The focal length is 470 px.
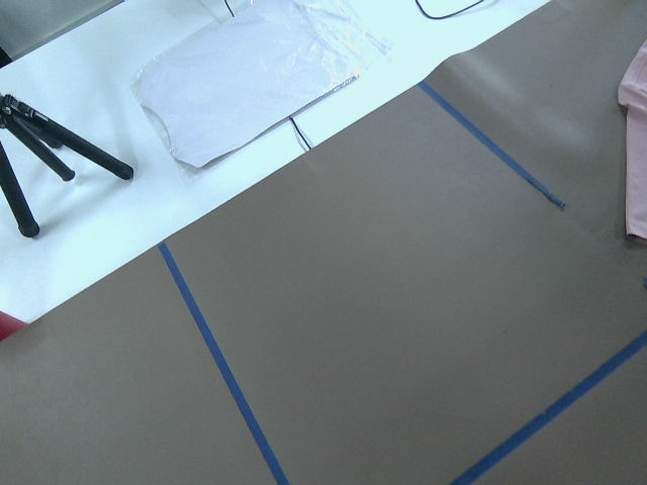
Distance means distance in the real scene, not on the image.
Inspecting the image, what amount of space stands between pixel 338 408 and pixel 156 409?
19.2 centimetres

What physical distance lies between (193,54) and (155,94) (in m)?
0.11

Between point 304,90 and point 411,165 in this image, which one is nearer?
point 411,165

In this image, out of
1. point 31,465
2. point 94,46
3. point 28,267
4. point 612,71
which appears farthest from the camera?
point 94,46

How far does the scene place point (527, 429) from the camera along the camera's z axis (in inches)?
16.87

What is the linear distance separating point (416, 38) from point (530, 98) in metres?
0.31

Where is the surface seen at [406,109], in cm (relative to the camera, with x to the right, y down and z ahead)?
(11.0, -18.0, 62.3)

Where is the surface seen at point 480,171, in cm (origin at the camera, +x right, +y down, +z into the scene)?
(18.7, -8.8, 56.1)

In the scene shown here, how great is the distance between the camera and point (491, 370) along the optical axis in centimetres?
45.7

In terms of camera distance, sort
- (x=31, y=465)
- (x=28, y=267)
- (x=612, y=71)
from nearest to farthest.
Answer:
(x=31, y=465), (x=612, y=71), (x=28, y=267)

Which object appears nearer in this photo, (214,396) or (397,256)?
(214,396)

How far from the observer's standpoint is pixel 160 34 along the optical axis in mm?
946

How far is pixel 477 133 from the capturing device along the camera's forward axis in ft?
1.92

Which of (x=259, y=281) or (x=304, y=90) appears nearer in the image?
(x=259, y=281)

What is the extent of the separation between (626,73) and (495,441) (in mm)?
483

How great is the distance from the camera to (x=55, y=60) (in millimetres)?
964

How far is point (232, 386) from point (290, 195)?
0.782 ft

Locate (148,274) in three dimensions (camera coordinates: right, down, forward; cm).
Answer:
(-21.3, 3.5, 57.0)

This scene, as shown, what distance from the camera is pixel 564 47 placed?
627 millimetres

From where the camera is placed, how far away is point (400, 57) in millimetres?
812

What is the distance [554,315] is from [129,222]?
0.61 meters

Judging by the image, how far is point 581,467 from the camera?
1.340 feet

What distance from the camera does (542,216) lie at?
521mm
